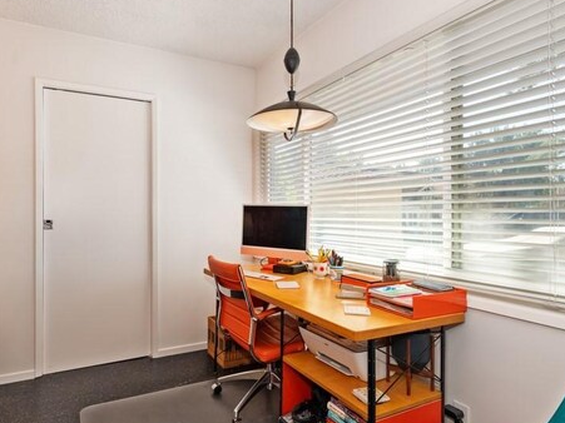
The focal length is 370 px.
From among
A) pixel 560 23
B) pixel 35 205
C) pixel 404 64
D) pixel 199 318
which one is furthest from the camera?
pixel 199 318

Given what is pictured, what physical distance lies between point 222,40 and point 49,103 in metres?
1.41

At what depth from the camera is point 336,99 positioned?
2.62 meters

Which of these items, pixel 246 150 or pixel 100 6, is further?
pixel 246 150

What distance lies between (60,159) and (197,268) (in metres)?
1.39

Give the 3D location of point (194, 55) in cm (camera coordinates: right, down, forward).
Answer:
(-77, -135, 324)

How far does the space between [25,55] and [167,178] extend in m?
1.32

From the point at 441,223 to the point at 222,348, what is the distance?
6.05ft

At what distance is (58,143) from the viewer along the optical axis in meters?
2.71

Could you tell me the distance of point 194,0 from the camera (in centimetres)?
244

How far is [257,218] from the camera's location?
2748 millimetres

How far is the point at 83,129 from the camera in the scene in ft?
9.20

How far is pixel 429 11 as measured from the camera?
6.39ft

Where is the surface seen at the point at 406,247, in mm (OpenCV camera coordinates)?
(678, 202, 2108)

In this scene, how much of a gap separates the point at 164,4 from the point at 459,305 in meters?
2.49

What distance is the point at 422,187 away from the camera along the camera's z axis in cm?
199

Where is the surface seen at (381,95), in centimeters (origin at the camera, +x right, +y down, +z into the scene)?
(57, -67, 226)

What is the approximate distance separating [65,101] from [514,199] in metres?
2.94

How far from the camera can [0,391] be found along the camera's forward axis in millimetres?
2330

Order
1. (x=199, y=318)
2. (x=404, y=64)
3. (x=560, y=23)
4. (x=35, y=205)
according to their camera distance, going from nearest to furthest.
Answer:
(x=560, y=23)
(x=404, y=64)
(x=35, y=205)
(x=199, y=318)

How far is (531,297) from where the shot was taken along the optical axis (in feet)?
5.01

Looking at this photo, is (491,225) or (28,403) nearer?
(491,225)

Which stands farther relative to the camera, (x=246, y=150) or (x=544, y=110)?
(x=246, y=150)
